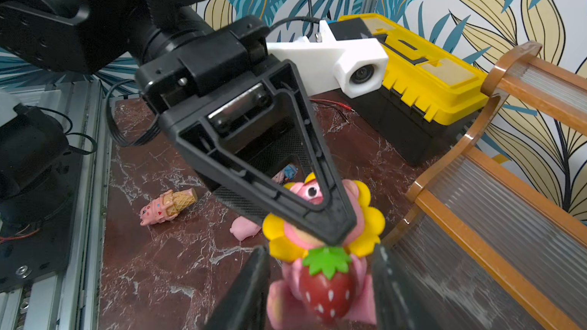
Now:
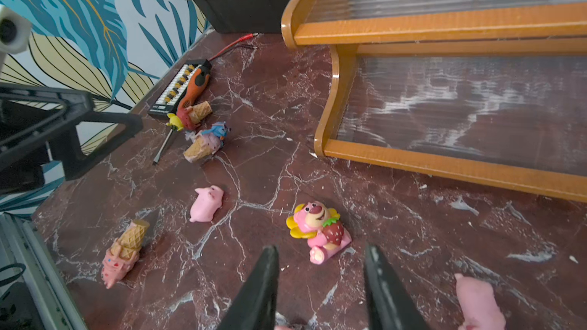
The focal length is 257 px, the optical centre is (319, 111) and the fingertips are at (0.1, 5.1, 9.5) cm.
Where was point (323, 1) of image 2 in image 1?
[442, 174]
